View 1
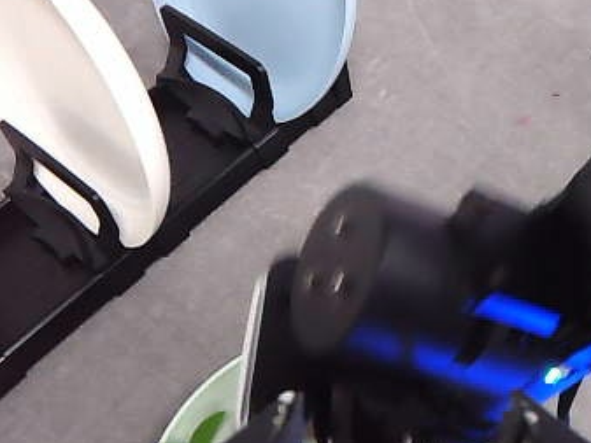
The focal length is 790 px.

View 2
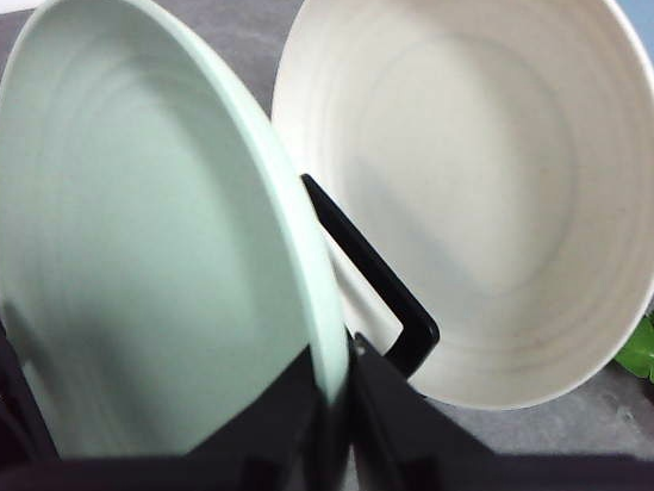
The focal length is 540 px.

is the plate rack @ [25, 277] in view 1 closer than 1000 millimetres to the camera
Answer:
Yep
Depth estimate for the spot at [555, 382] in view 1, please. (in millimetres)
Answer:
254
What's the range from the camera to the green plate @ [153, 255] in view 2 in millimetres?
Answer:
177
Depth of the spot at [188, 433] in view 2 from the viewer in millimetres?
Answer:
177
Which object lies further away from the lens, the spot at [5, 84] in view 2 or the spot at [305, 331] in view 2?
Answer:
spot at [5, 84] in view 2
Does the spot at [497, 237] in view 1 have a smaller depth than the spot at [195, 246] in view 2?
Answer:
Nope
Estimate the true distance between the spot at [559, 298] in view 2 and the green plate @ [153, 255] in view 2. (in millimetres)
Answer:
154
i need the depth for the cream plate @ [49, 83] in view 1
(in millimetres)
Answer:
557
